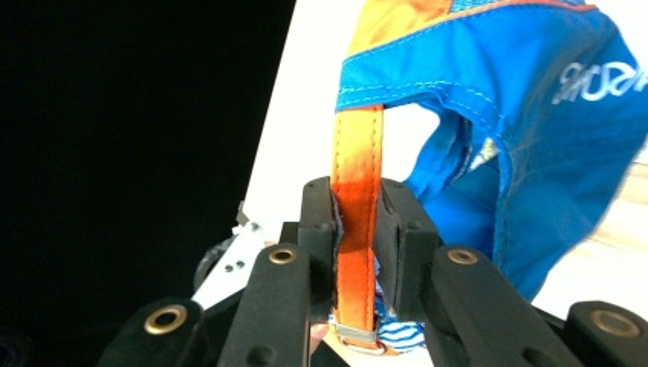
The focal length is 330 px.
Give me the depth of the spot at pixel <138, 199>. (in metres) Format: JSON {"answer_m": 1.10}
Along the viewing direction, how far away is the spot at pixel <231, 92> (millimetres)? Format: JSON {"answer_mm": 1081}
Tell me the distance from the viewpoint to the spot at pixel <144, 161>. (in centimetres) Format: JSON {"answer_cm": 104}
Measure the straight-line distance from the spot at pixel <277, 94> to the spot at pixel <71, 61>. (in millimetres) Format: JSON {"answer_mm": 615}
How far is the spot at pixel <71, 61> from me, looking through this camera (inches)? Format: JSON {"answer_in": 32}
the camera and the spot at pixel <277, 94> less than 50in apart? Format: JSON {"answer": true}
